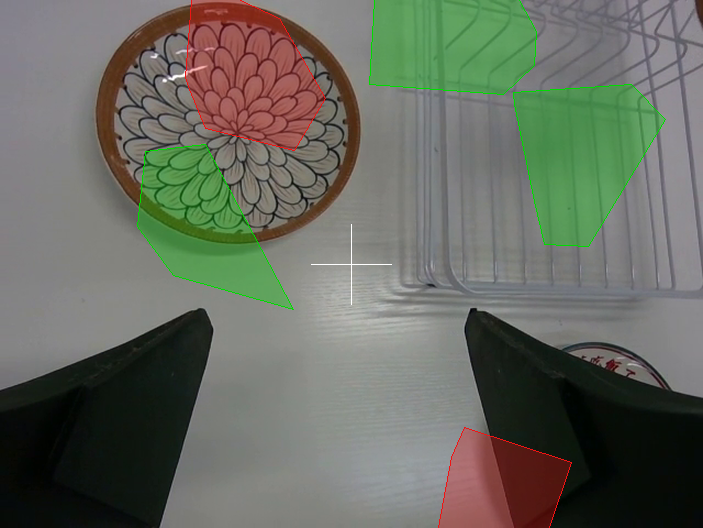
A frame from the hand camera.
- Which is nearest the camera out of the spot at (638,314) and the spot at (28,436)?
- the spot at (28,436)
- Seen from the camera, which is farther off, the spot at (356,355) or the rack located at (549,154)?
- the rack located at (549,154)
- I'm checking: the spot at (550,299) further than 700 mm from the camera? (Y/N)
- N
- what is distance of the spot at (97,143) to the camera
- about 341 mm
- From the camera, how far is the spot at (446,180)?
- about 408 mm
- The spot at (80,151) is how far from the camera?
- about 338 mm
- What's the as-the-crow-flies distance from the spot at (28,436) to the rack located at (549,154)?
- about 474 mm
